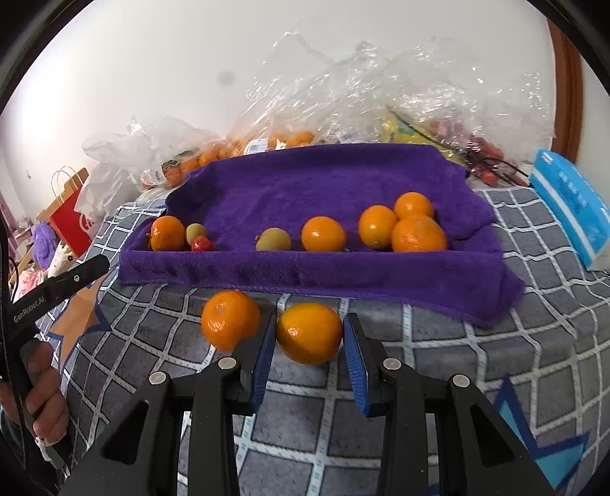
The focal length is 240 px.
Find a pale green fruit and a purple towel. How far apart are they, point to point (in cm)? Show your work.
Pale green fruit: pixel (274, 240), depth ~ 17.8 cm
Purple towel: pixel (240, 197), depth ~ 28.8 cm
Difference in the image plane ~ 9.1 cm
Depth difference = 28.8 - 17.8 = 11.0 cm
Total distance = sqrt(difference in the image plane**2 + depth difference**2) = sqrt(9.1**2 + 11.0**2) = 14.3 cm
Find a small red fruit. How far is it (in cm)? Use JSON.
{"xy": [200, 243], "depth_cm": 19.8}
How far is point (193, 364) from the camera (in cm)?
13.6
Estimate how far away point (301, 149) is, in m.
0.292
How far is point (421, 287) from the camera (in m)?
0.135
